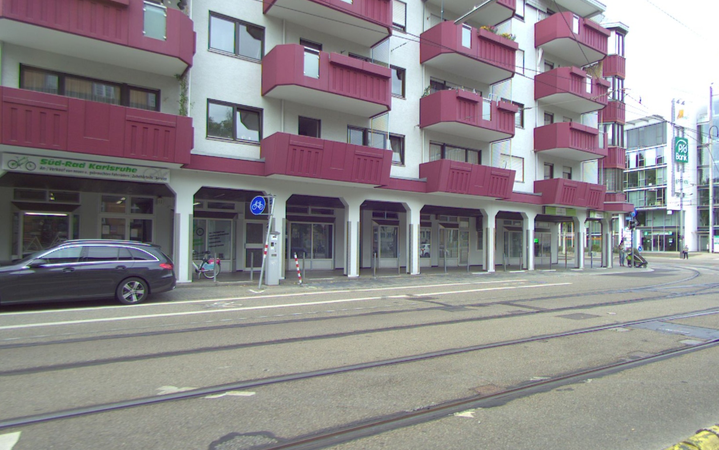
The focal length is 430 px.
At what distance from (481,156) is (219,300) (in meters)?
15.4

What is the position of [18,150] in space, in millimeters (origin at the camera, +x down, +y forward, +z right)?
(-1881, 11193, -8963)

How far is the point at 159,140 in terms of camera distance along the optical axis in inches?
469

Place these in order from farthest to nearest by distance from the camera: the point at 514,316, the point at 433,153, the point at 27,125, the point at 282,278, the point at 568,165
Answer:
the point at 568,165, the point at 433,153, the point at 282,278, the point at 27,125, the point at 514,316

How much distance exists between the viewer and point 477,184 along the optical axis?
63.7 ft

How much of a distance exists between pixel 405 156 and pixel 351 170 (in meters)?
4.01

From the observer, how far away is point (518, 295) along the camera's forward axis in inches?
462

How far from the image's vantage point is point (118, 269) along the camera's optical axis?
1001cm

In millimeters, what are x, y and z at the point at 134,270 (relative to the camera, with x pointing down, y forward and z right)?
(1033, 10166, -5342)

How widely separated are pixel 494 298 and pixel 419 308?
2732 millimetres

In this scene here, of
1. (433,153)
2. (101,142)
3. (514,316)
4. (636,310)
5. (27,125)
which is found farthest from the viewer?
(433,153)

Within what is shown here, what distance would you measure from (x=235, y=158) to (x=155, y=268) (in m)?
4.77

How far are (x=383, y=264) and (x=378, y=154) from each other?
782 cm

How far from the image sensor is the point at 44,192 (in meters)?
14.7

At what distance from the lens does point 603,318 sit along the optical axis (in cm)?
821

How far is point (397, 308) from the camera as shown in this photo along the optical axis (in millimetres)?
9272

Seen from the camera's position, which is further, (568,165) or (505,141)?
(568,165)

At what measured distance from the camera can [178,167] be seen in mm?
13445

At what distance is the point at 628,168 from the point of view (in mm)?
75576

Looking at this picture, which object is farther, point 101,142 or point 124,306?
point 101,142

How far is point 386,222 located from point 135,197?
1193 centimetres

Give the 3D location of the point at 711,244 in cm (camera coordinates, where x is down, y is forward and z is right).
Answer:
(293, 6773, 5377)

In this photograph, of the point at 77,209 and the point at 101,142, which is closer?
the point at 101,142
